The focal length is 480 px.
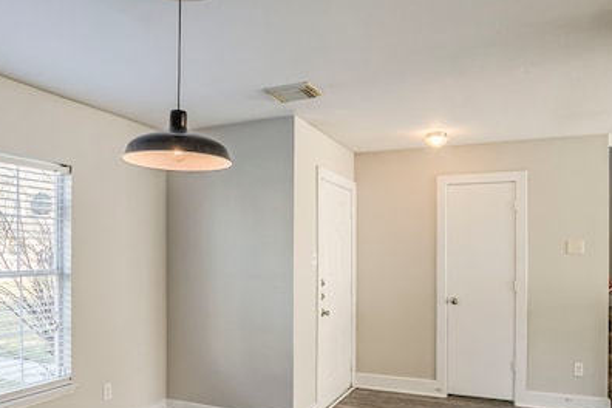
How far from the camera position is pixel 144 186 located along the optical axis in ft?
13.3

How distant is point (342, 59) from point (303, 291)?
1902 millimetres

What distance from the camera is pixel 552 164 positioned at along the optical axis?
15.4ft

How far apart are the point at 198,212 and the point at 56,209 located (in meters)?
1.18

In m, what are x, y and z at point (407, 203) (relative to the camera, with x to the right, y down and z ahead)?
(1.06, 0.01, 5.13)

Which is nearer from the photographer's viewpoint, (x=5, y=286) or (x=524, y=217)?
(x=5, y=286)

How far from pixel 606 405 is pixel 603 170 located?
7.00 feet

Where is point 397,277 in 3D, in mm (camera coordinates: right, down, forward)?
(974, 799, 5081)

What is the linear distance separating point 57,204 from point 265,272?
1.62m

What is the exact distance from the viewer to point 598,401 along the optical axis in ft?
14.1

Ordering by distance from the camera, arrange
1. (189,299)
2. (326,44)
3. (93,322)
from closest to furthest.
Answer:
(326,44) → (93,322) → (189,299)

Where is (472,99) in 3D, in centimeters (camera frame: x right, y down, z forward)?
(116, -72, 351)

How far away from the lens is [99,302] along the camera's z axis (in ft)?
11.5

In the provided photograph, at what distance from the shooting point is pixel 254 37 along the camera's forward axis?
2497 mm

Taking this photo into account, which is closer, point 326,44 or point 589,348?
point 326,44

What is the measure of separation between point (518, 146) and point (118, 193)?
3744mm

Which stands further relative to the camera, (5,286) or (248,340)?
(248,340)

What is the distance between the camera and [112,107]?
3.62 m

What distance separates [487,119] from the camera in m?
4.03

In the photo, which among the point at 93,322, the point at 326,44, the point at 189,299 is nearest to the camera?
the point at 326,44

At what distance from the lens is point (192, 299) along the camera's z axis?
13.5ft

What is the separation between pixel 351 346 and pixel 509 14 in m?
3.66

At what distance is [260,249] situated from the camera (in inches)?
153
